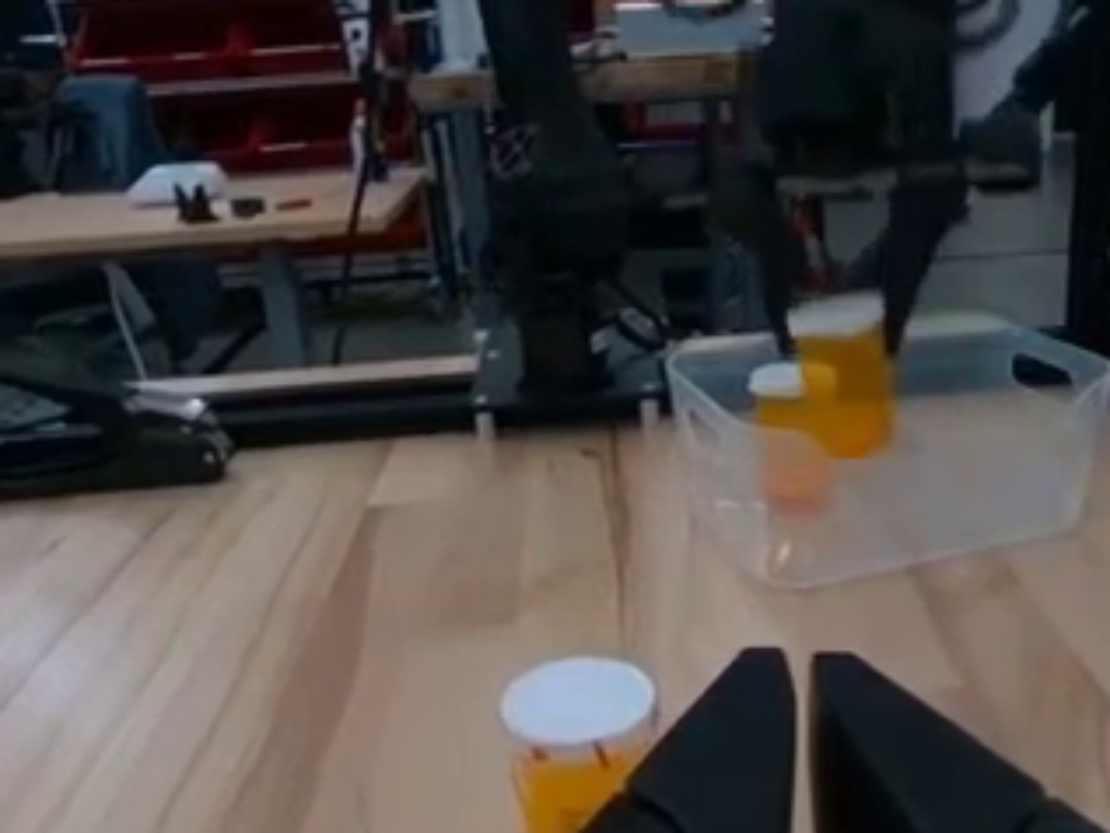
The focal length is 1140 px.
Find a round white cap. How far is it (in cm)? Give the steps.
Position in the image: (576, 701)
Opposite edges: (502, 703), (653, 703)
Apparent size = 653 − 502 = 151 px
Physical size ≈ 4.2 cm
Distance = focal length × physical size ÷ apparent size = 1140 × 4.2 ÷ 151 = 31.7 cm
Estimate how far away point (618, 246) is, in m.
0.711
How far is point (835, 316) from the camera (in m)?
0.504
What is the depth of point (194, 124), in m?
3.621
